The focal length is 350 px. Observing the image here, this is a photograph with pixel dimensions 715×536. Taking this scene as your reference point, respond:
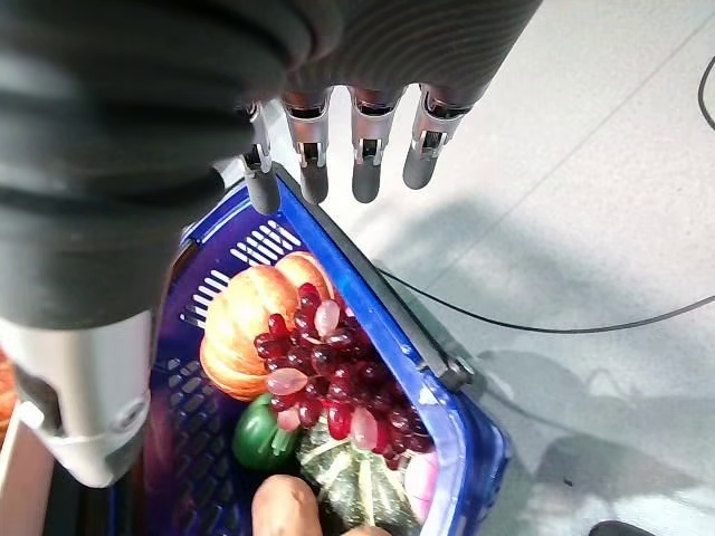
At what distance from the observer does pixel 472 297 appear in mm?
641

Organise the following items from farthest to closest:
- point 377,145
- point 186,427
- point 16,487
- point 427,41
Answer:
point 186,427, point 16,487, point 377,145, point 427,41

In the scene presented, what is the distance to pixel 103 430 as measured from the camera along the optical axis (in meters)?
0.07

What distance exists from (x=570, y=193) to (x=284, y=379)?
61.9 centimetres

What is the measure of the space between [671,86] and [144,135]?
94.2cm

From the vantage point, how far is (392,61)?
0.258 ft

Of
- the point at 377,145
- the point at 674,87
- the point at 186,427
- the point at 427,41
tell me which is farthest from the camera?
the point at 674,87

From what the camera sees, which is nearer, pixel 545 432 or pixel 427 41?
pixel 427 41

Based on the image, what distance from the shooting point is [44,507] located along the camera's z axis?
0.873 ft

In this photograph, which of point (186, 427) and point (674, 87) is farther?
point (674, 87)

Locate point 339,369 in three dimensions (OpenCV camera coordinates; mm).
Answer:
(-2, 77, 324)

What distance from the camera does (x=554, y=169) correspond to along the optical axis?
68.9 centimetres

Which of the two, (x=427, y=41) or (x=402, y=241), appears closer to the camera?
(x=427, y=41)

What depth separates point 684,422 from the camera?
42.7cm

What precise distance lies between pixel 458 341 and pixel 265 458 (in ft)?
1.21

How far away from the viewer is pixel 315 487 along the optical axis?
0.39m

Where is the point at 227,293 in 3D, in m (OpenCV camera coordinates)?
(-0.145, 0.010, 0.454)

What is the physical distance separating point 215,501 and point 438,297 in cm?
48.2

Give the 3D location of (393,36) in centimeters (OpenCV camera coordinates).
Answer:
(1.0, -4.9, 7.1)

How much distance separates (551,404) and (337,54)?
0.57 meters

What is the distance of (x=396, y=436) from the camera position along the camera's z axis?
309 millimetres

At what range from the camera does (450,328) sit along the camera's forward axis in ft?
2.06

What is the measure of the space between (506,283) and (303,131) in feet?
1.86
